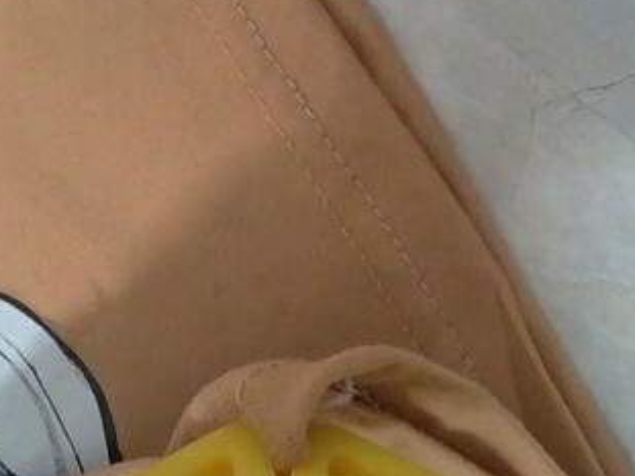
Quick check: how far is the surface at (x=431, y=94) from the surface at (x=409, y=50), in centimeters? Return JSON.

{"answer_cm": 0.8}

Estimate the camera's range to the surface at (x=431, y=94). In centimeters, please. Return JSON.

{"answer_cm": 12.5}

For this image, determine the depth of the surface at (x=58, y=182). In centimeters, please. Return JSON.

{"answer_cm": 14.6}

